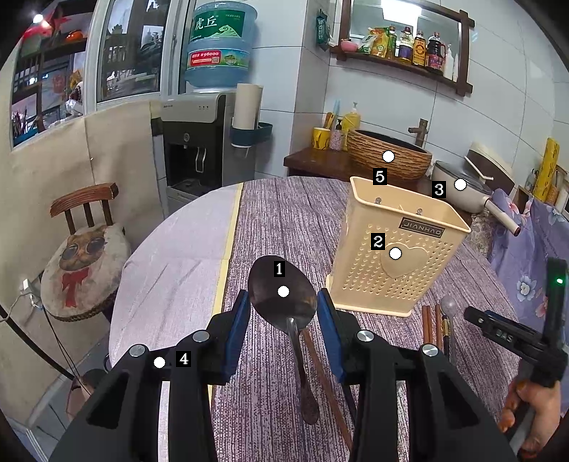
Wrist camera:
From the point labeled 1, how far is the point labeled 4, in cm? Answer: 8.0
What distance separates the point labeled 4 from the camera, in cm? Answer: 6.1
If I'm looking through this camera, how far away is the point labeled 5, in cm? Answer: 69.9
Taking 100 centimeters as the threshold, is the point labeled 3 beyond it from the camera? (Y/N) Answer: N.
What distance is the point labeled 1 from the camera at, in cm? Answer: 12.6
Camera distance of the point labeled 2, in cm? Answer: 20.7
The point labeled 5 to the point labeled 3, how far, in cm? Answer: 29.1
